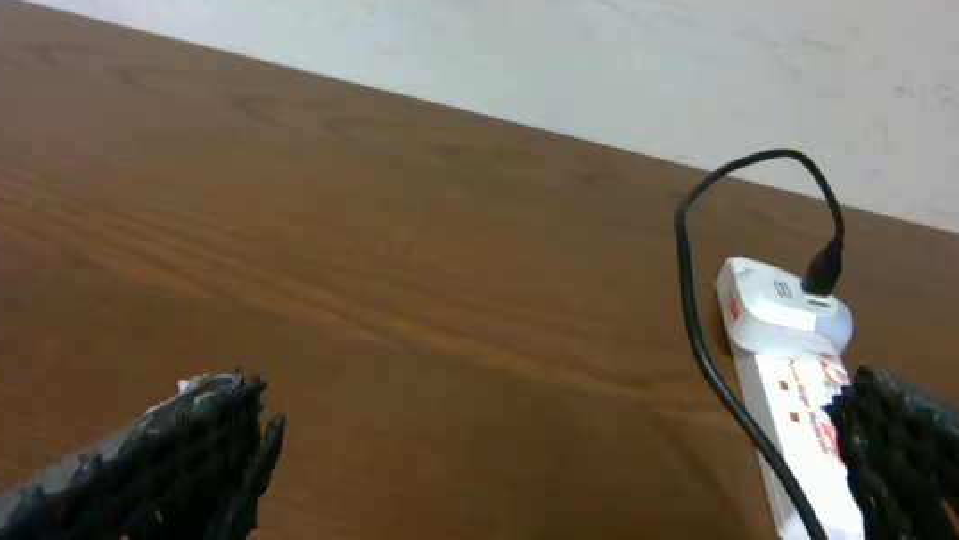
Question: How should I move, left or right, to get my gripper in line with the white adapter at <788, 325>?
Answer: Right.

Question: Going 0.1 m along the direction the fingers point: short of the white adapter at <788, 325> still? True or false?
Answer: True.

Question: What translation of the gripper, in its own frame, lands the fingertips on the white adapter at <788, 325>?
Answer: Right by 0.139 m, down by 0.119 m, forward by 0.200 m.

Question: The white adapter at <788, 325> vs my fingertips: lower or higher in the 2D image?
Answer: Higher.

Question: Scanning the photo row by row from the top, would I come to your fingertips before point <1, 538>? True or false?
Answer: True.

